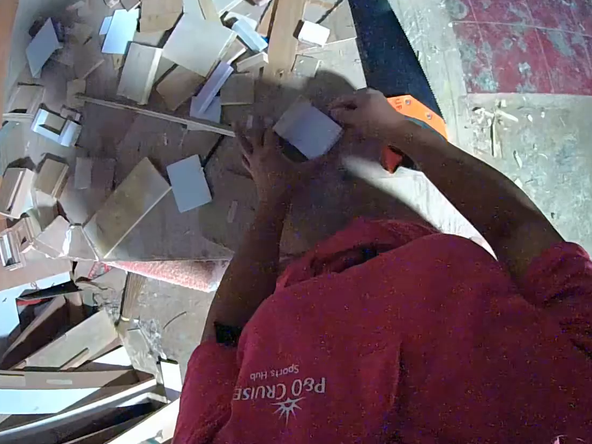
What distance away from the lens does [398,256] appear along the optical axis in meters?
0.327

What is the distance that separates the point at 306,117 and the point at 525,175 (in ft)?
3.817

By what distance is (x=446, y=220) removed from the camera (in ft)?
1.763

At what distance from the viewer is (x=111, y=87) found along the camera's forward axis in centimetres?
56.7

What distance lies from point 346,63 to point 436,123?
0.605 feet

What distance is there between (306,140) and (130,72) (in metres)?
0.369

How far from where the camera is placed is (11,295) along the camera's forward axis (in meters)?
1.036

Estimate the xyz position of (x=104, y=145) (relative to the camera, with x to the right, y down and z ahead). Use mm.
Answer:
(-393, -156, 583)

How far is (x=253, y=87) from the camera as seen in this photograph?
0.527 metres

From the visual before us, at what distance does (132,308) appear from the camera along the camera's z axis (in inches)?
56.98

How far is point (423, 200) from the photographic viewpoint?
0.538 m

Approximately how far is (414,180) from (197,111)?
1.299ft

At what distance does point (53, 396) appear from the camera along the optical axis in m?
1.067

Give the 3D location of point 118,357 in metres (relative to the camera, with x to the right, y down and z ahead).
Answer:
(-0.897, 0.708, 1.413)

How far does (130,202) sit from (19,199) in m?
0.307

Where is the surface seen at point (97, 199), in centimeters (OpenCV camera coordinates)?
(-41.2, -4.5, 59.8)

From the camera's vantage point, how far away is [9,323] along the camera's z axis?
3.484ft
